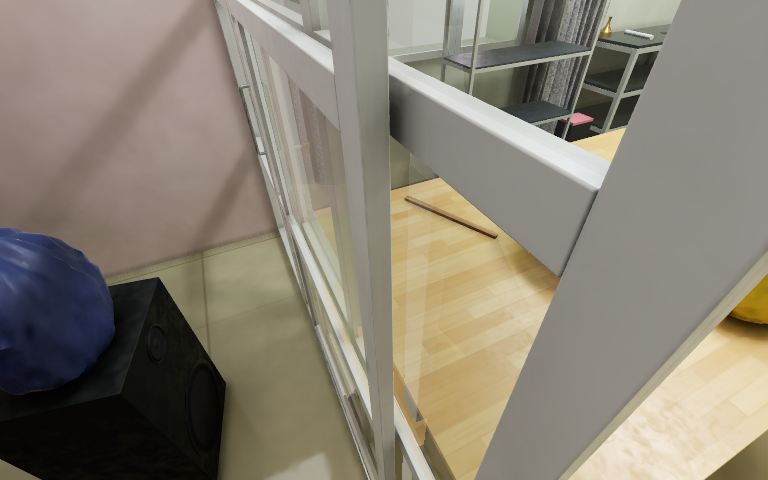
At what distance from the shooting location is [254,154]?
7.007ft

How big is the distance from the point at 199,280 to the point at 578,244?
7.748 feet

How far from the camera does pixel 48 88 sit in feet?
5.167

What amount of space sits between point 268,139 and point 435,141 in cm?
101.9

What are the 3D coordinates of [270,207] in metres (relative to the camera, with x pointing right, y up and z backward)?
(-0.782, 0.224, -2.391)

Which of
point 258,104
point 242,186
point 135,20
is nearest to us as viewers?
point 258,104

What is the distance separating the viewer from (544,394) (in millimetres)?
223

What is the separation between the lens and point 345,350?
0.884 m

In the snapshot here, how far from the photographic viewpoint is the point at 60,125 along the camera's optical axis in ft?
5.472

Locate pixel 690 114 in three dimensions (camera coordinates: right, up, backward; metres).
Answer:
(0.097, 0.040, -0.110)

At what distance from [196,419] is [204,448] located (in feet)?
0.372

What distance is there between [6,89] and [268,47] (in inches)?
69.64

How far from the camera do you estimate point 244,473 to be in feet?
4.429

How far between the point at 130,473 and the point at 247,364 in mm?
628

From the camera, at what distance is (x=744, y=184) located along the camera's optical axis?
103mm

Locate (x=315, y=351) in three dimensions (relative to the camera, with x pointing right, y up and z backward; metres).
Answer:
(-0.346, -0.563, -1.754)

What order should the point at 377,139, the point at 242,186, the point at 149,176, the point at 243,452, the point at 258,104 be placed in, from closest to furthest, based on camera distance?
the point at 377,139, the point at 258,104, the point at 243,452, the point at 149,176, the point at 242,186

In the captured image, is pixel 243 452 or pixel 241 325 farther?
pixel 241 325

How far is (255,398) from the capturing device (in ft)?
5.173

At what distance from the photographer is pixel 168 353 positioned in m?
1.141

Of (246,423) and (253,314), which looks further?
(253,314)

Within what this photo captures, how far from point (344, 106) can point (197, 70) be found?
188.7cm

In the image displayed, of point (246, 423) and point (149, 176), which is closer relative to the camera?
point (246, 423)
